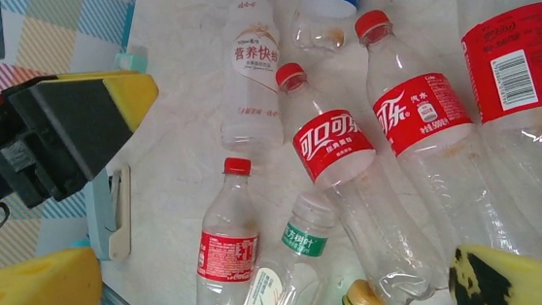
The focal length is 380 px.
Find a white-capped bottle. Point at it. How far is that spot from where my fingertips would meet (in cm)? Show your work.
Where the fingertips would meet: at (273, 266), depth ~ 9.3 cm
White-capped bottle: at (251, 121), depth ~ 39.3 cm
Forward = object depth - fingertip depth = 39.3 - 9.3 = 30.0 cm
Right of the fingertips ~ -1.8 cm
Down from the fingertips ~ -3.6 cm
Total distance = sqrt(forward**2 + right**2 + down**2) = sqrt(30.0**2 + (-1.8)**2 + (-3.6)**2) = 30.3 cm
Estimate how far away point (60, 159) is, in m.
0.210
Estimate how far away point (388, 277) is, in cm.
29.9
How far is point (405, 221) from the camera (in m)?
0.325
